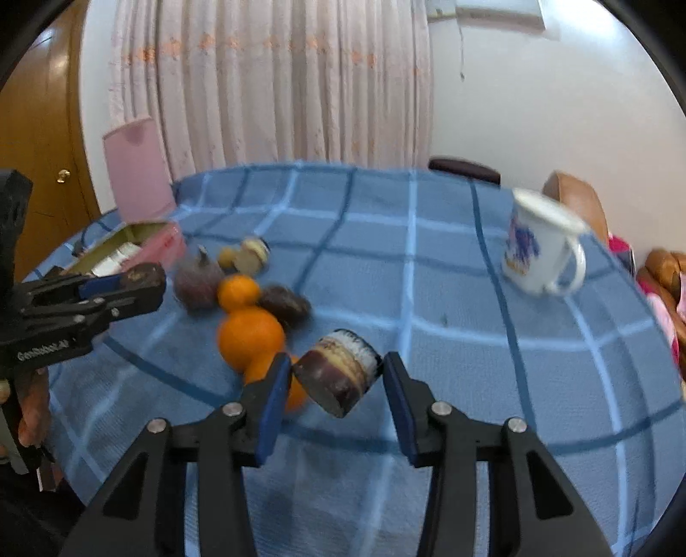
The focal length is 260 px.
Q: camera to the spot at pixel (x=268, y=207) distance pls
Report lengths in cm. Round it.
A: 42 cm
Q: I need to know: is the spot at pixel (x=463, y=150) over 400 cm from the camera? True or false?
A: false
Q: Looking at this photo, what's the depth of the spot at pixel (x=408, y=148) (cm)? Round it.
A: 198 cm
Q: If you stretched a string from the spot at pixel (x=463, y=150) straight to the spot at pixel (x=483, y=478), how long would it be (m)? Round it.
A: 2.66 m
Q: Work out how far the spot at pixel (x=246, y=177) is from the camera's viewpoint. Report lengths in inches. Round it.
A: 18 in
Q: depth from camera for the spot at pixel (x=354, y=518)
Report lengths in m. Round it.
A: 0.10 m
